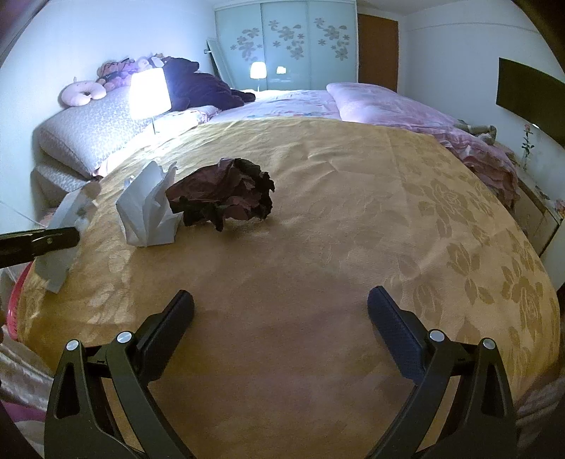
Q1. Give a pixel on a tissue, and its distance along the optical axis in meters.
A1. (148,212), 0.13 m

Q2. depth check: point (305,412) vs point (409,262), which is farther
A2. point (409,262)

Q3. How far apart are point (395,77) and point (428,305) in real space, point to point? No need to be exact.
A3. around 4.38 m

